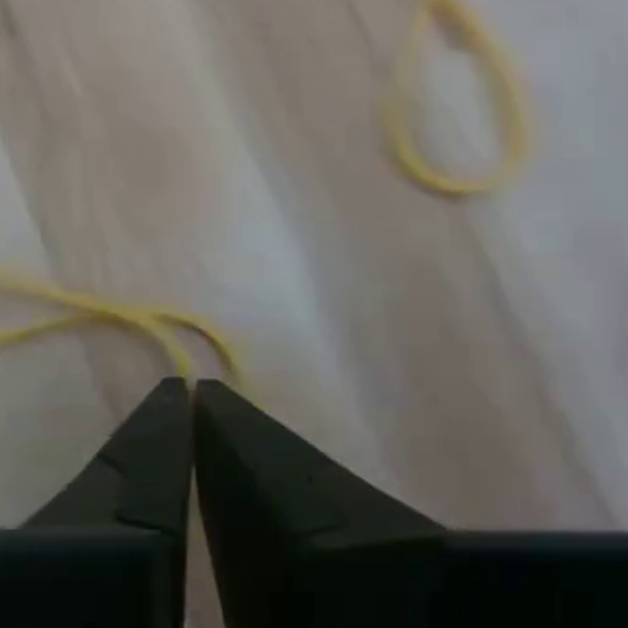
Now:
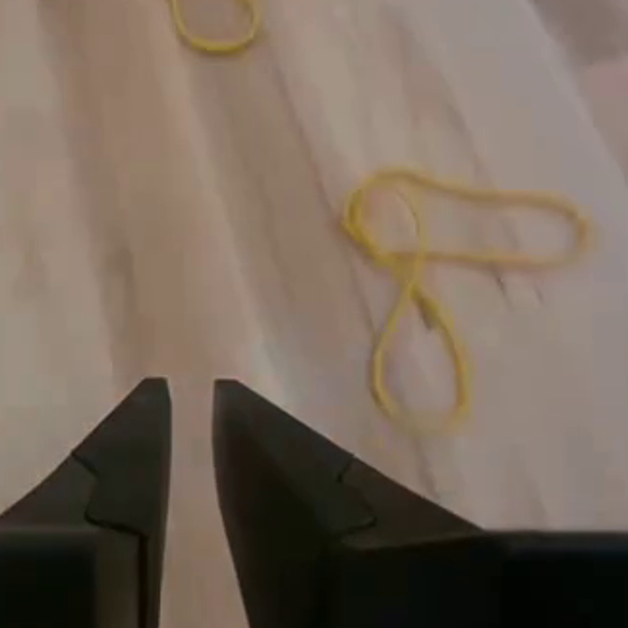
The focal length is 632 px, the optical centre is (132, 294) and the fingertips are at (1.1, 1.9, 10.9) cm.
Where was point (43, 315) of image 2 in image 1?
out of view
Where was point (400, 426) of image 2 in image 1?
[433, 187]
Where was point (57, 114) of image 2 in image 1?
out of view
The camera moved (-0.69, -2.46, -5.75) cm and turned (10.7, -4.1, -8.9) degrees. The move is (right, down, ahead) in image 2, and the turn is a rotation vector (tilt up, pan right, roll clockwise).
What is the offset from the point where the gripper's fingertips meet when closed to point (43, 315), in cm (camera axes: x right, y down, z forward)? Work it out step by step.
Match in image 1: out of view, so can't triangulate
Depth by eye ≈ 19.0 cm
Right of the camera = (x − centre x) × depth / focal length = (43 − 132) × 19.0 / 632 = -2.7 cm
Down from the camera = (y − centre y) × depth / focal length = (315 − 294) × 19.0 / 632 = 0.6 cm
Offset = (right, down, depth) − fingertips = (-2.7, 0.6, 19.0) − (1.1, 1.9, 10.9) = (-3.8, -1.3, 8.1) cm
Between the fingers? no
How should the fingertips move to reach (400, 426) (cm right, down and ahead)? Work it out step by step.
Match in image 1: (433, 187)
Lens distortion: small
Without the rotation = (433, 187) rotated by (-10.7, 4.1, 8.9) degrees = (492, 357)
Shift in x = 492 − 400 = 92 px
Pixels from centre = 492 − 132 = 360 px
Depth = (focal length × move right − pixels from centre × move ahead) / shift = (632 × (-0.69) − 360 × (-5.75)) / 92 = (-436.08 − (-2070)) / 92 = 1633.92 / 92 = 17.8 cm
Right of the camera = (x − centre x) × depth / focal length = (400 − 132) × 17.8 / 632 = 7.5 cm
Down from the camera = (y − centre y) × depth / focal length = (426 − 294) × 17.8 / 632 = 3.7 cm
Offset = (right, down, depth) − fingertips = (7.5, 3.7, 17.8) − (1.1, 1.9, 10.9) = (6.4, 1.8, 6.9) cm
Between the fingers? no
